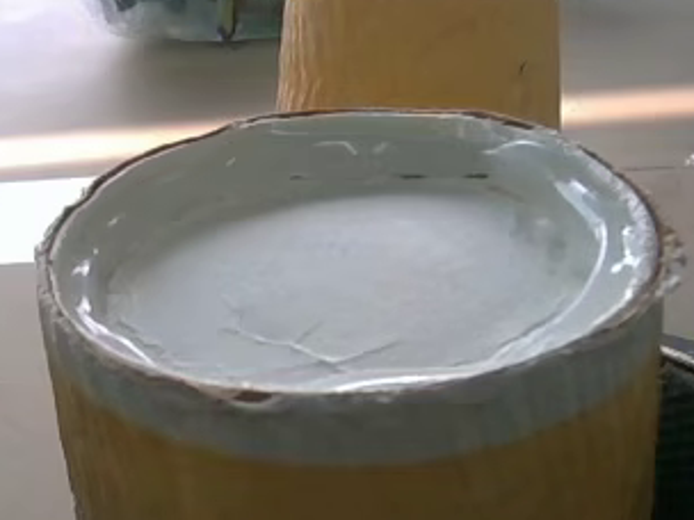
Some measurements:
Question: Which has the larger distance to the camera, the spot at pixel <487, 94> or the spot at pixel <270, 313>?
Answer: The spot at pixel <487, 94> is more distant.

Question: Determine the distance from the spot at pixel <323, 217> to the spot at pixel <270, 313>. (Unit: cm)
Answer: I'd say 1.8 cm.

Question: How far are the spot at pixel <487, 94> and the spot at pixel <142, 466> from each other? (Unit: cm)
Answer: Around 12.7 cm.

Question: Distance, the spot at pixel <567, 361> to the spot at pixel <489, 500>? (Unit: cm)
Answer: The distance is about 1.1 cm.

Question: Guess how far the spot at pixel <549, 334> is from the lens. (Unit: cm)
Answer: About 6.7 cm from the camera.

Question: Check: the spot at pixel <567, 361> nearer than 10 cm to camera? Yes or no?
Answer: yes

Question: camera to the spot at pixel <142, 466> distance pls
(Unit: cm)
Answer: 6.3 cm, roughly.

